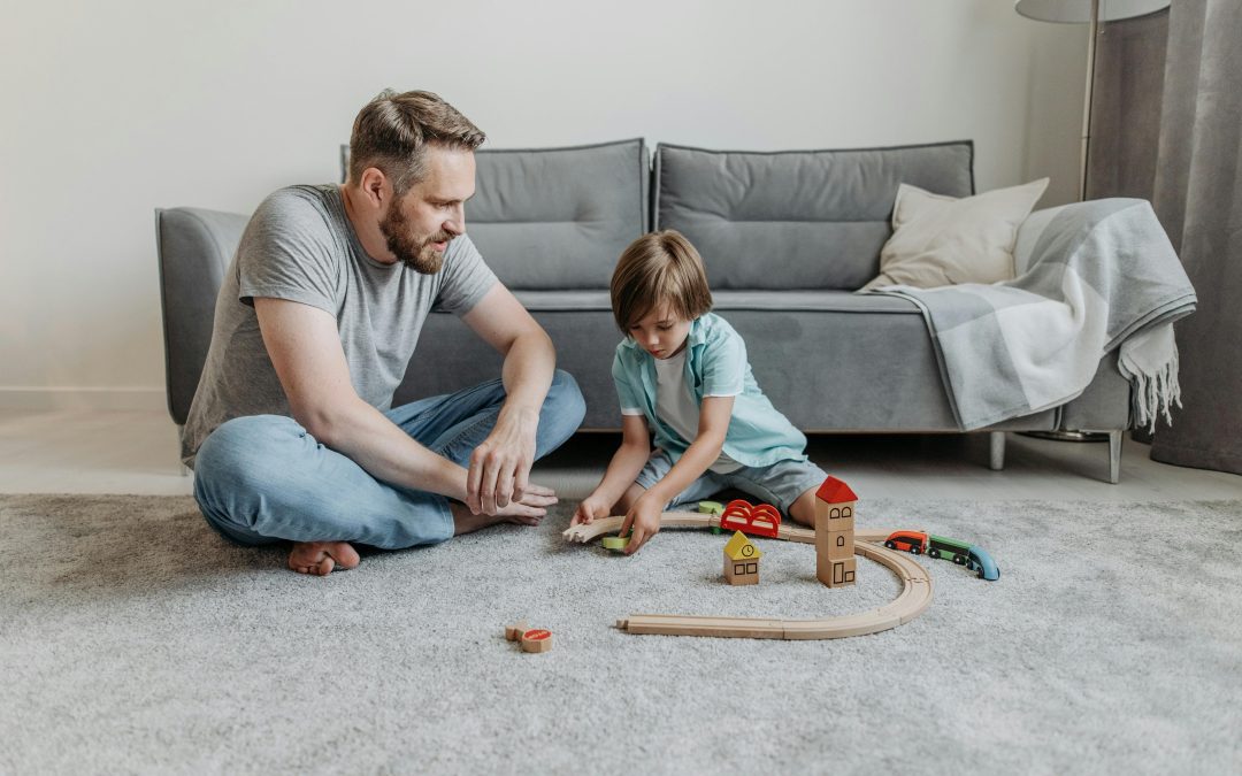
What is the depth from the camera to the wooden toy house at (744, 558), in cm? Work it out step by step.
Opposite edges: (739, 531), (739, 585)
True size across the line of sight: about 7.7 cm
Size in the image = 585 - 531 = 54 px
Focal length: about 890 px
Distance = focal length * true size / size in the image = 890 * 7.7 / 54 = 126.9 cm
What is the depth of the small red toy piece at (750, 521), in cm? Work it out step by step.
Opposite edges: (721, 513), (780, 524)
True size across the line of sight: about 9.7 cm
Size in the image = sqrt((780 - 721)^2 + (524 - 513)^2) = 60 px
Distance = focal length * true size / size in the image = 890 * 9.7 / 60 = 143.9 cm
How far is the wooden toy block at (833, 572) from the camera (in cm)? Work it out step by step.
Opposite edges: (815, 572), (856, 572)
True size across the line of sight: about 5.8 cm
Size in the image = 856 - 815 = 41 px
Distance = focal length * true size / size in the image = 890 * 5.8 / 41 = 125.9 cm
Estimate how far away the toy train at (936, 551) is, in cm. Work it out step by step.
Opposite edges: (887, 534), (999, 571)
True size across the line of sight: about 17.9 cm
Size in the image = sqrt((999 - 887)^2 + (571 - 534)^2) = 118 px
Distance = focal length * true size / size in the image = 890 * 17.9 / 118 = 135.0 cm
